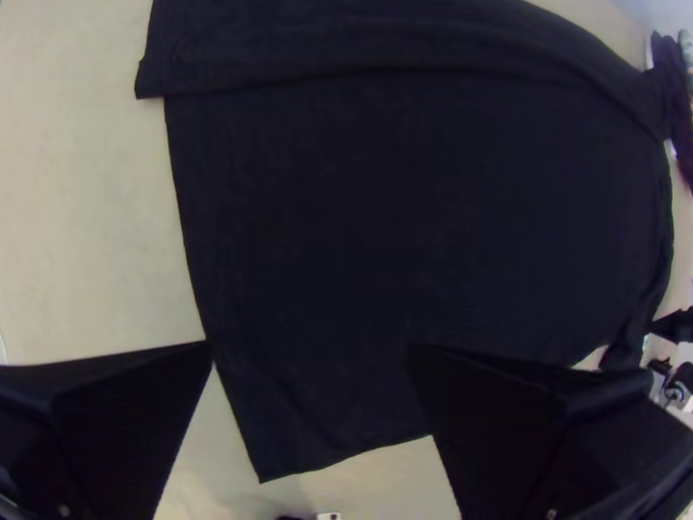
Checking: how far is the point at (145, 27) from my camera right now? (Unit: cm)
16.9

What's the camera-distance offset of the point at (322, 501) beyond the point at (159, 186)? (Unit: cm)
7.0

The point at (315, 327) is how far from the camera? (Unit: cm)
23.4

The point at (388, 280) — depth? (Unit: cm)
24.2

